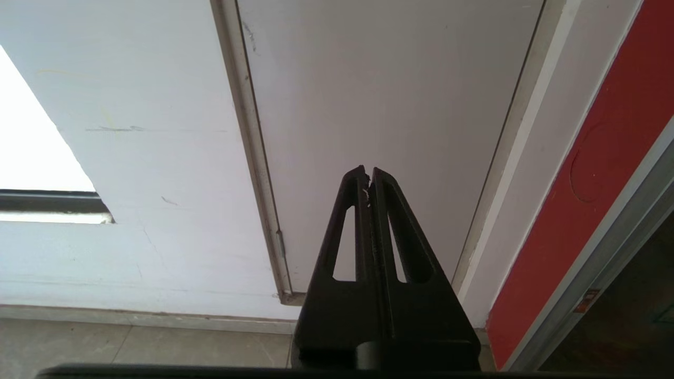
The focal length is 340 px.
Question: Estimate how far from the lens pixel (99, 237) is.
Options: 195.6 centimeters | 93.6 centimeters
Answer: 93.6 centimeters

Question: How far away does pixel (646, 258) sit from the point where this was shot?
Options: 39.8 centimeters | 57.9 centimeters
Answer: 57.9 centimeters

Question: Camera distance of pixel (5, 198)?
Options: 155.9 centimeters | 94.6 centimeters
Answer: 94.6 centimeters

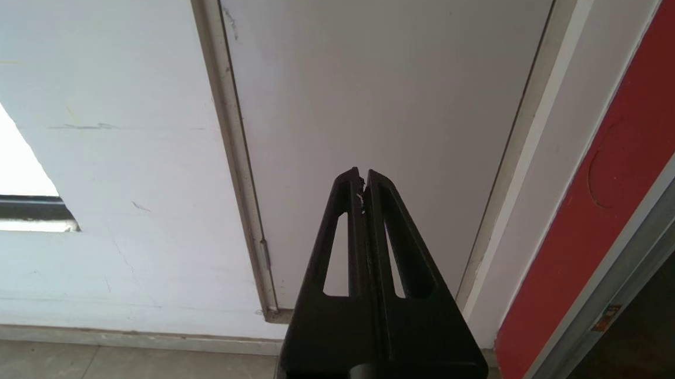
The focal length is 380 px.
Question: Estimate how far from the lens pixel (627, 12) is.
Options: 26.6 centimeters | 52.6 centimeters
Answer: 52.6 centimeters

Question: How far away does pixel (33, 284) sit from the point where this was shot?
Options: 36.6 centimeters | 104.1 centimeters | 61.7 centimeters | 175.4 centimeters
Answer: 104.1 centimeters

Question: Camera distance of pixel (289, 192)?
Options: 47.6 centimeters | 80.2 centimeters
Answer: 80.2 centimeters

